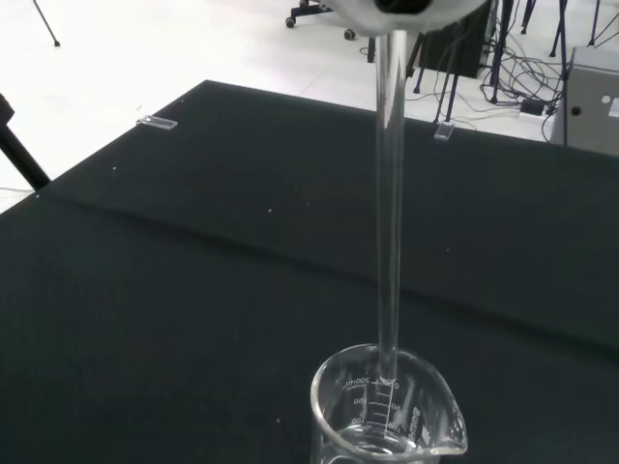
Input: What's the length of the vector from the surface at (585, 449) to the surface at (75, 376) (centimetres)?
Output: It comes to 33.3 centimetres.
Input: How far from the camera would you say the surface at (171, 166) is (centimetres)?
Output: Depth: 63.7 centimetres.
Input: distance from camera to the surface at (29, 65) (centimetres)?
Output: The camera is 270.7 centimetres from the surface at (29, 65).
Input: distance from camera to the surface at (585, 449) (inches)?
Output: Approximately 14.5 inches.
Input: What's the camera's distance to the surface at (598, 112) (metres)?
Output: 1.971 metres from the camera.
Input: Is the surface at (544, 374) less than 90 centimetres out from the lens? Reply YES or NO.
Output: YES
